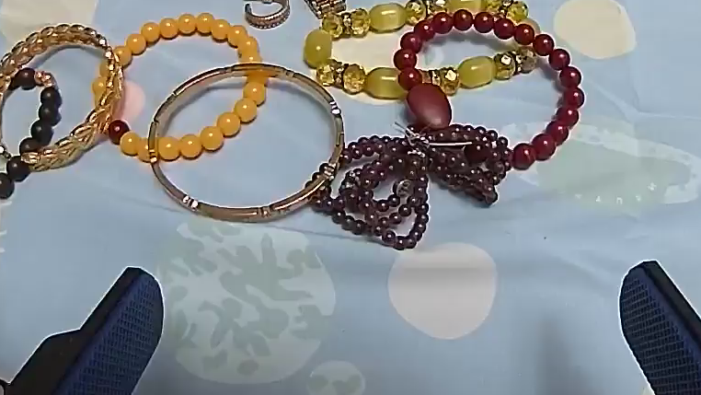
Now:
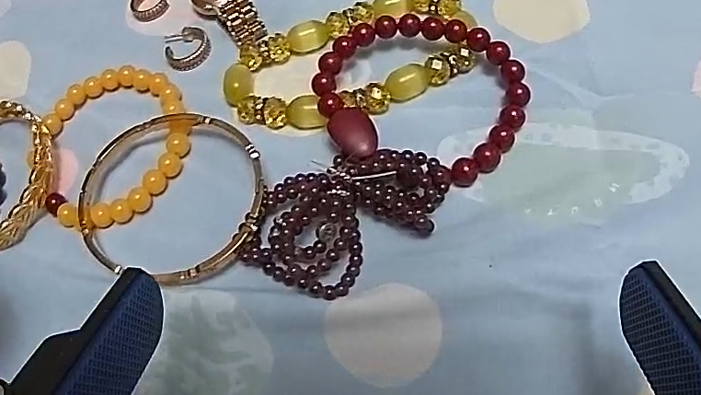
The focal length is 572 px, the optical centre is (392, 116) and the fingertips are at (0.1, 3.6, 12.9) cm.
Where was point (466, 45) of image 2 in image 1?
[532, 48]
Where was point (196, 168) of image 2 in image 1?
[269, 118]
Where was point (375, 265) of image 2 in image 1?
[439, 226]
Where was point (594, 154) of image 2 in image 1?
[634, 158]
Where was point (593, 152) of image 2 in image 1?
[633, 157]
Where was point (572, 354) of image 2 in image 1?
[608, 327]
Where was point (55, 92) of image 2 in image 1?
[124, 27]
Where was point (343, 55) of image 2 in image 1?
[424, 37]
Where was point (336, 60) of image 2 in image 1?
[417, 40]
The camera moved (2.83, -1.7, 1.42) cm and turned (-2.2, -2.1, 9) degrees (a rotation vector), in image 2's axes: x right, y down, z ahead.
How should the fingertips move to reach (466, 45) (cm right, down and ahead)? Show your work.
Match in image 1: (532, 48)
Lens distortion: small
Corrected for the turn = (532, 48) rotated by (2.2, 2.1, -9) degrees = (541, 2)
Shift in x = 541 - 466 = 75 px
Pixels from centre = 541 - 392 = 149 px
Depth = (focal length · move right - pixels from centre · move ahead) / shift = (572 · 2.83 - 149 · 1.42) / 75 = (1618.76 - 211.58) / 75 = 1407.18 / 75 = 18.8 cm
Right of the camera = (x - centre x) · depth / focal length = (466 - 392) · 18.8 / 572 = 2.4 cm
Down from the camera = (y - centre y) · depth / focal length = (45 - 116) · 18.8 / 572 = -2.3 cm
Offset = (right, down, depth) - fingertips = (2.4, -2.3, 18.8) - (0.1, 3.6, 12.9) = (2.3, -5.9, 5.9) cm
Between the fingers? no
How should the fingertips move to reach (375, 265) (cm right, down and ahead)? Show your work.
Match in image 1: (439, 226)
Lens distortion: small
Corrected for the turn = (439, 226) rotated by (2.2, 2.1, -9) degrees = (475, 194)
Shift in x = 475 - 375 = 100 px
Pixels from centre = 475 - 392 = 83 px
Depth = (focal length · move right - pixels from centre · move ahead) / shift = (572 · 2.83 - 83 · 1.42) / 100 = (1618.76 - 117.86) / 100 = 1500.9 / 100 = 15.0 cm
Right of the camera = (x - centre x) · depth / focal length = (375 - 392) · 15.0 / 572 = -0.4 cm
Down from the camera = (y - centre y) · depth / focal length = (265 - 116) · 15.0 / 572 = 3.9 cm
Offset = (right, down, depth) - fingertips = (-0.4, 3.9, 15.0) - (0.1, 3.6, 12.9) = (-0.5, 0.3, 2.1) cm
Between the fingers? no
